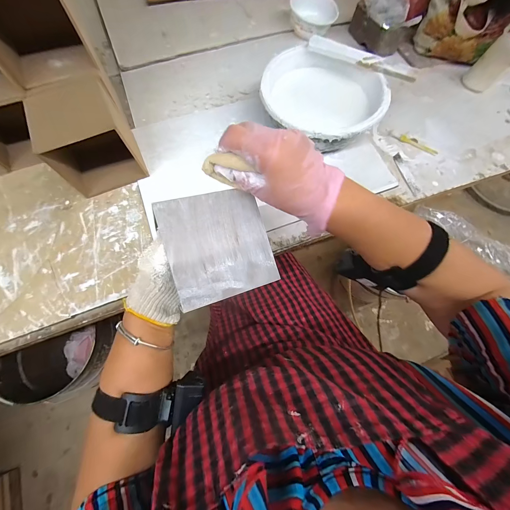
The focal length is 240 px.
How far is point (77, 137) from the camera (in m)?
0.343
